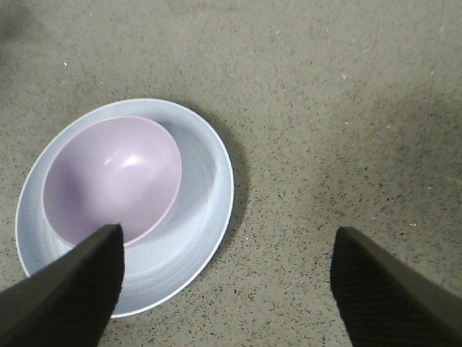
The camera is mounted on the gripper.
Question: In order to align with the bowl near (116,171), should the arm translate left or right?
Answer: Left

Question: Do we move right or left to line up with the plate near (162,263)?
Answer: Left

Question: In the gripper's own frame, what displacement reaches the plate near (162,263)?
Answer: Left by 6.3 centimeters; down by 14.1 centimeters; forward by 18.2 centimeters

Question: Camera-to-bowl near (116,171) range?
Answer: 39.3 centimeters

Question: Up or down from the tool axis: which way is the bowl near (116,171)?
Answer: Down

